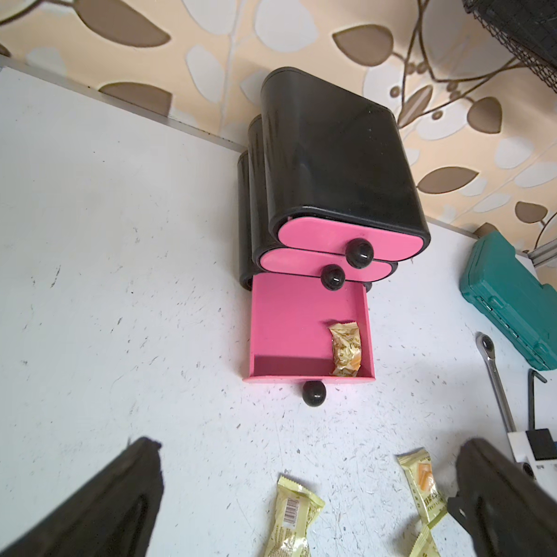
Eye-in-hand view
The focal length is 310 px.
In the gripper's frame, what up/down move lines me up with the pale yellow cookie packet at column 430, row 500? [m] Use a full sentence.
The gripper's vertical error to the pale yellow cookie packet at column 430, row 500, expressed in its own frame, is 0.347 metres down.
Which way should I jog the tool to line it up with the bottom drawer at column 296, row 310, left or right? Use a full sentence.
The bottom drawer at column 296, row 310 lies to the gripper's left.
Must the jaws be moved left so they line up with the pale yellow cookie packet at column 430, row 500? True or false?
false
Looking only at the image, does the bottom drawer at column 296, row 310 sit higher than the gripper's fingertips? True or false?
True.
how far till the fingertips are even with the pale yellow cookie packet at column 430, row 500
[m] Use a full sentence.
Along where the gripper points, the separation between its tips and the pale yellow cookie packet at column 430, row 500 is 0.181 metres.
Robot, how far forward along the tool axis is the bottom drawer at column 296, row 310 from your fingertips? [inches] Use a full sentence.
For the fingertips to be even with the bottom drawer at column 296, row 310, the arm must advance 12.2 inches.
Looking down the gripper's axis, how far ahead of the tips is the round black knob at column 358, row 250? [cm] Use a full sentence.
Measured along the approach axis, the fingertips are short of the round black knob at column 358, row 250 by 24.5 centimetres.
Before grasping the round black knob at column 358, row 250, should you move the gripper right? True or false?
true
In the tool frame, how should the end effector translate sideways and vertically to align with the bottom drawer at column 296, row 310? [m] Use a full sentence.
The in-plane displacement from the gripper axis to the bottom drawer at column 296, row 310 amounts to 0.023 metres left and 0.149 metres down.
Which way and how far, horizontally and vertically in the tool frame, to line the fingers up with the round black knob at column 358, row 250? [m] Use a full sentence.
Aligning the claw with the round black knob at column 358, row 250 in the gripper frame takes 0.049 metres right and 0.038 metres down.
